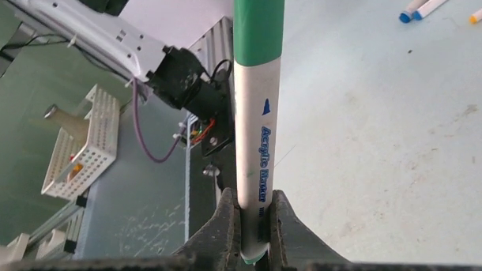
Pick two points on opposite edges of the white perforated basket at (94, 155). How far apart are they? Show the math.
Physical span ≈ 31.8 cm
Edge pixels: (48, 195), (119, 104)
Apparent span = √((119 - 48)² + (195 - 104)²) = 115 px
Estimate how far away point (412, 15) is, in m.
0.430
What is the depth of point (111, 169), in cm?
85.4
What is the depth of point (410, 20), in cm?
43.3
